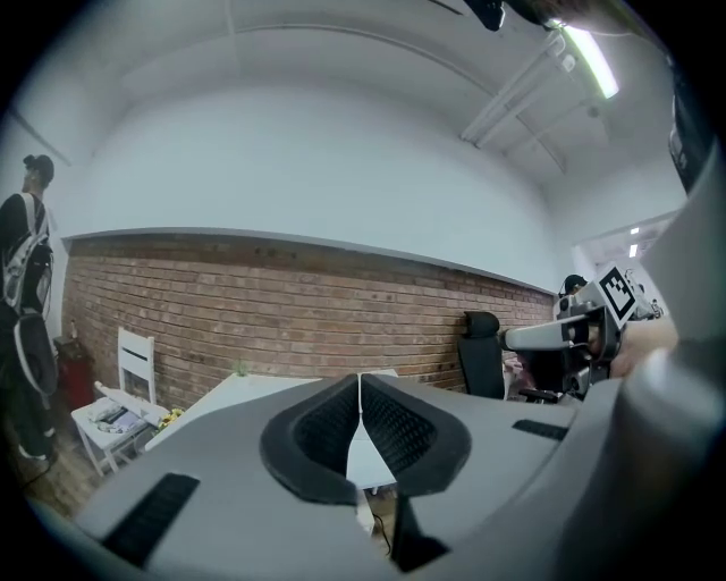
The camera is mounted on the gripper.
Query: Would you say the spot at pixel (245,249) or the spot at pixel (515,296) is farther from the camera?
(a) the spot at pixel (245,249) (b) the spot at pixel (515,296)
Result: b
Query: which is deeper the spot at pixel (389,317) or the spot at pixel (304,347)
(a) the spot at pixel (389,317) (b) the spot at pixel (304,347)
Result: a
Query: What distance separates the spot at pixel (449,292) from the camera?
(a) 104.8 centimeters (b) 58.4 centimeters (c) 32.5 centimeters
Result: a
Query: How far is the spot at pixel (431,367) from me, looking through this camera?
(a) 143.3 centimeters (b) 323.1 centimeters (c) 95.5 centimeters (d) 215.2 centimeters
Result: c
